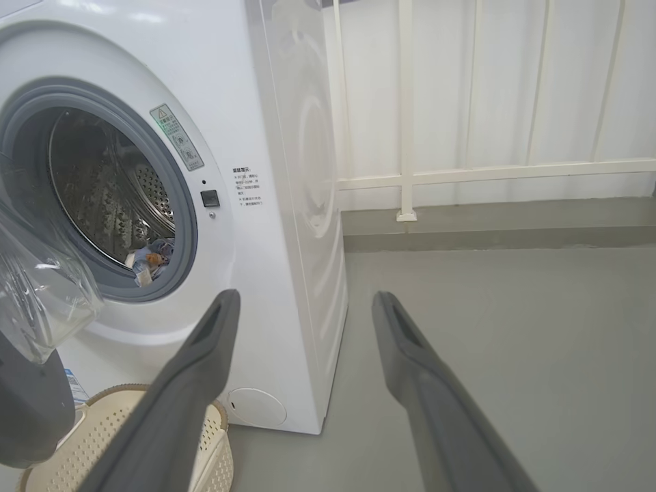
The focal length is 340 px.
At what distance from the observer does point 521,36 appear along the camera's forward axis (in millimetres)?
1132

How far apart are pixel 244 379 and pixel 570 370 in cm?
66.0

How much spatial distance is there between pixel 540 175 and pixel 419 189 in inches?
16.19

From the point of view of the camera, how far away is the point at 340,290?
0.852 meters

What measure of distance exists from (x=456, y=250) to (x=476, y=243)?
6.9 centimetres

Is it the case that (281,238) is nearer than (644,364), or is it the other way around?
(281,238)

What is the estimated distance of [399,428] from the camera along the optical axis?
0.611m

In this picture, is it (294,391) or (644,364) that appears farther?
(644,364)

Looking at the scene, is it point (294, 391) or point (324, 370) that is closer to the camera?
point (294, 391)

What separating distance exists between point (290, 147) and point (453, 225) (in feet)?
3.124

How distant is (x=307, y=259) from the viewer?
0.521 meters

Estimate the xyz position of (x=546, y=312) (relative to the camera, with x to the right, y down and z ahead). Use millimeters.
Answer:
(551, 170, 881)

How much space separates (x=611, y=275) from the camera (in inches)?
39.32

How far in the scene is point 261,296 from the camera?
46.3 centimetres

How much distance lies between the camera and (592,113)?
1176mm

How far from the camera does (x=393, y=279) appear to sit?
3.629 feet

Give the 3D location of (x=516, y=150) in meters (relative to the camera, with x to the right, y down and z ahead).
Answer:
(0.657, -0.333, 1.261)
